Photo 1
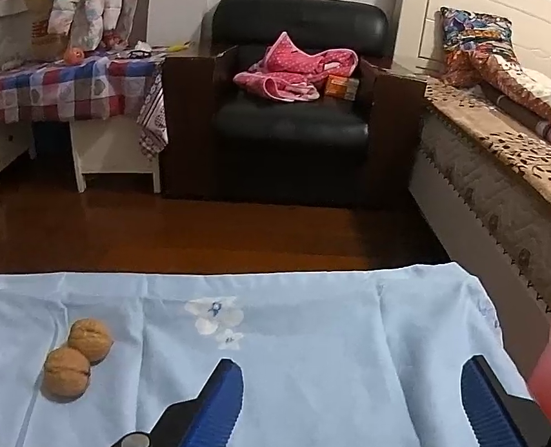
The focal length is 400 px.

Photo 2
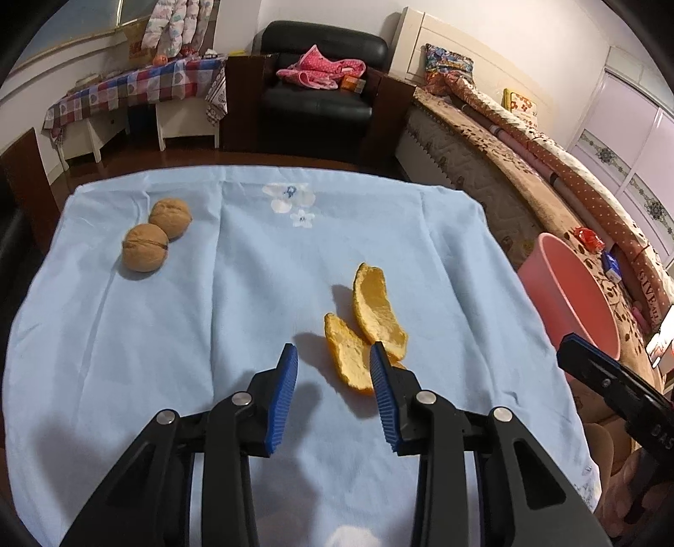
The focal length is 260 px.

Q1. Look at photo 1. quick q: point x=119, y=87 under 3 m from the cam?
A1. yes

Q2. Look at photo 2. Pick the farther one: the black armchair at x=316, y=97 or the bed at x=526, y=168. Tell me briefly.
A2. The black armchair, it's more distant.

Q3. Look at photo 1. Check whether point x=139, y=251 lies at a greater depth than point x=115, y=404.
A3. yes

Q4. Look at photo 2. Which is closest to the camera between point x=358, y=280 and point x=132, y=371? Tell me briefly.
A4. Point x=132, y=371 is closer.

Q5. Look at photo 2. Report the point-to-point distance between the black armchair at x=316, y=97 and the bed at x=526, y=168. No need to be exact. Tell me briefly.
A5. Looks like 1.0 m.

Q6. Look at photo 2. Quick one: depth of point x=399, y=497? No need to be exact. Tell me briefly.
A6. Close to 0.1 m.

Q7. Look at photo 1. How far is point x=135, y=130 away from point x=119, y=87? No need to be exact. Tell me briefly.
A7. I get 0.2 m.

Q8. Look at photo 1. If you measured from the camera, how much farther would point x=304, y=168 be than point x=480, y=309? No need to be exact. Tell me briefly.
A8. Just about 1.1 m.

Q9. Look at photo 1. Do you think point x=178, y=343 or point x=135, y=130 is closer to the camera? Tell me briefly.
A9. Point x=178, y=343, I think.

